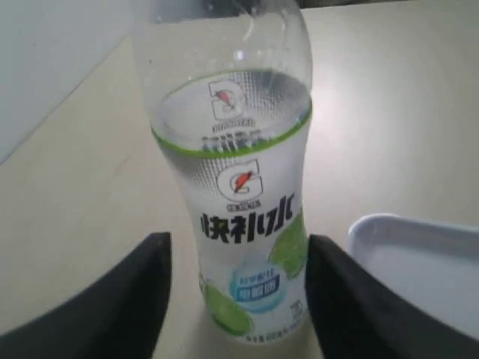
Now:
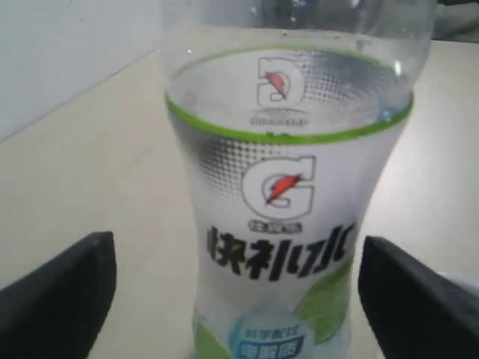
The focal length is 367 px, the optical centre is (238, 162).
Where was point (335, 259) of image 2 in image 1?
[287, 218]
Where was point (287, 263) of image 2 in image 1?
[256, 228]
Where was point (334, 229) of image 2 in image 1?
[282, 199]
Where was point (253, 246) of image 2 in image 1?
[232, 221]
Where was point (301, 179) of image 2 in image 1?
[252, 174]
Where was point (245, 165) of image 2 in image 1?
[216, 172]
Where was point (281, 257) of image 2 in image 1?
[252, 224]
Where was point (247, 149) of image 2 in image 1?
[216, 163]
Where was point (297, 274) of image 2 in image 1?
[264, 234]
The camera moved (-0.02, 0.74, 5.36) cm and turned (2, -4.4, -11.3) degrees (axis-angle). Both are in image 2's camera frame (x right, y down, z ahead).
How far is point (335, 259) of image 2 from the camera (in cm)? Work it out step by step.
Match in image 1: (287, 218)
Lens distortion: small
Corrected for the turn = (287, 218) rotated by (-2, 4.4, 11.3) degrees = (303, 243)
Parallax in x = 303 - 335 = -32 px
Pixels from centre = 303 - 238 = 65 px
Depth = (focal length * move right - pixels from centre * move ahead) / parallax = (367 * (-0.02) - 65 * 5.36) / (-32) = (-7.34 - 348.4) / (-32) = -355.74 / (-32) = 11.1 cm
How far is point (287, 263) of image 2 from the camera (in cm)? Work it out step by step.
Match in image 1: (256, 228)
Lens distortion: small
Corrected for the turn = (256, 228) rotated by (-2, 4.4, 11.3) degrees = (270, 247)
Parallax in x = 270 - 287 = -17 px
Pixels from centre = 270 - 238 = 32 px
Depth = (focal length * move right - pixels from centre * move ahead) / parallax = (367 * (-0.02) - 32 * 5.36) / (-17) = (-7.34 - 171.52) / (-17) = -178.86 / (-17) = 10.5 cm
